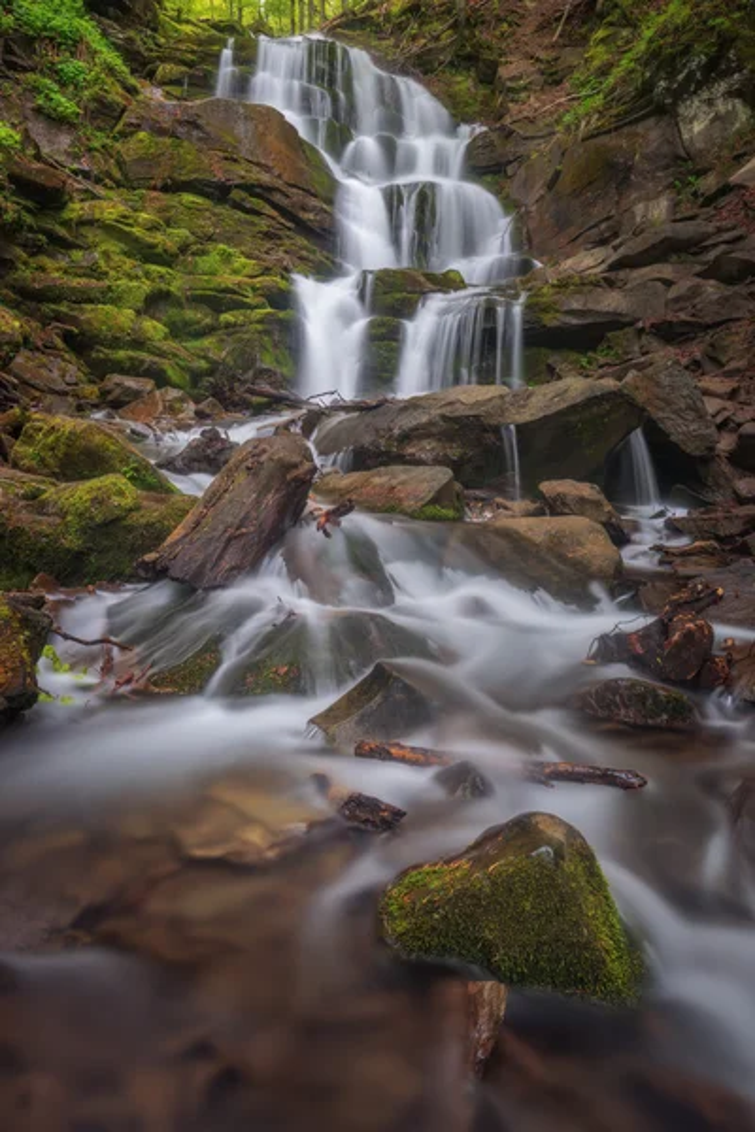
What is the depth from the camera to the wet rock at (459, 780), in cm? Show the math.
Opposite edges: (434, 777), (492, 785)
Physical size across the view ≈ 28.4 cm
Size in pixels = sqrt((492 - 434)^2 + (785 - 777)^2) = 59 px
Focal length ≈ 640 px
Depth = focal length * physical size / size in pixels = 640 * 28.4 / 59 = 308.1 cm
